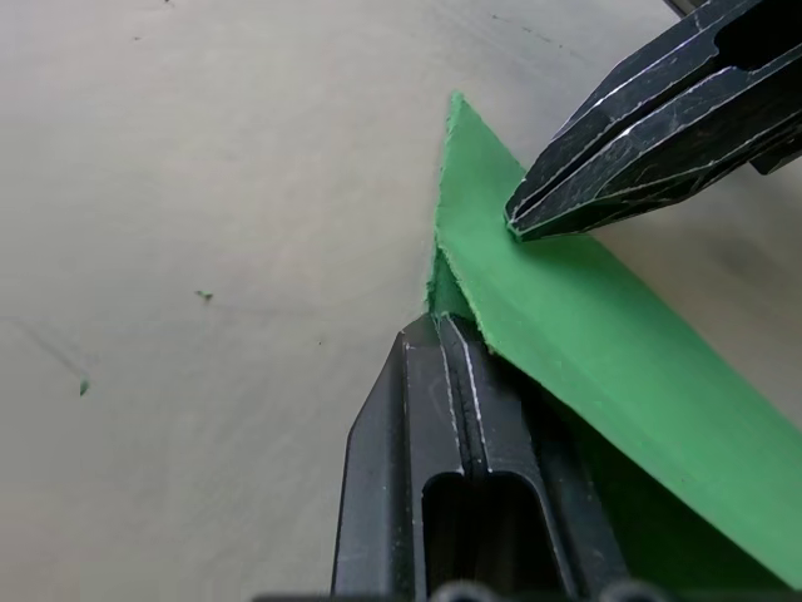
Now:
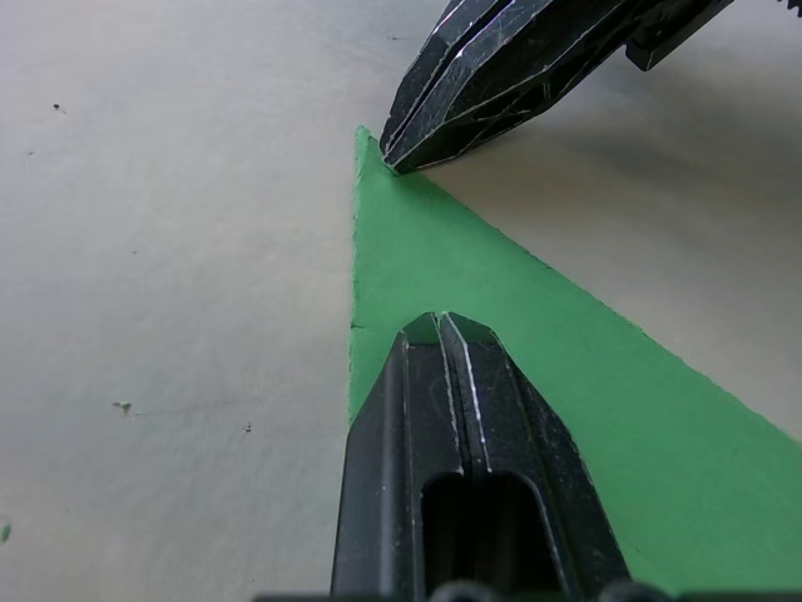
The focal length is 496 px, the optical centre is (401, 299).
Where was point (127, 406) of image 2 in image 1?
[208, 297]
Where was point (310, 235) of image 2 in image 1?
[396, 179]
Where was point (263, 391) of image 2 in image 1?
[338, 311]
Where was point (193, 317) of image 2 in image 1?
[279, 229]
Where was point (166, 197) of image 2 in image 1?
[263, 112]
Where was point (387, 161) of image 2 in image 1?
moved
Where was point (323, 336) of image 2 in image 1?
[399, 274]
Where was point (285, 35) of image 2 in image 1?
out of view
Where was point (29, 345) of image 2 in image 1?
[119, 219]
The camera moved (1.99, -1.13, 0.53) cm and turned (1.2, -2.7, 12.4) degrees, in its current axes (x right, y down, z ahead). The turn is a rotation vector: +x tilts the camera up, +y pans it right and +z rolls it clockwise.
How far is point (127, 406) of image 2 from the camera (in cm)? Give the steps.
In image 1: (208, 297)
Lens distortion: small
Without the rotation = (208, 297) rotated by (-1.2, 2.7, -12.4) degrees = (239, 346)
Parallax in x = 239 − 127 = 112 px
Pixels from centre = 239 − 401 = -162 px
Depth = (focal length × move right − pixels from centre × move ahead) ÷ parallax = (496 × 1.99 − (-162) × 0.53) ÷ 112 = (987.04 − (-85.86)) ÷ 112 = 1072.9 ÷ 112 = 9.6 cm
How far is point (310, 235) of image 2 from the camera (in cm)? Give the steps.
In image 1: (396, 179)
Lens distortion: small
Without the rotation = (396, 179) rotated by (-1.2, 2.7, -12.4) degrees = (395, 191)
Parallax in x = 395 − 310 = 85 px
Pixels from centre = 395 − 401 = -6 px
Depth = (focal length × move right − pixels from centre × move ahead) ÷ parallax = (496 × 1.99 − (-6) × 0.53) ÷ 85 = (987.04 − (-3.18)) ÷ 85 = 990.22 ÷ 85 = 11.6 cm
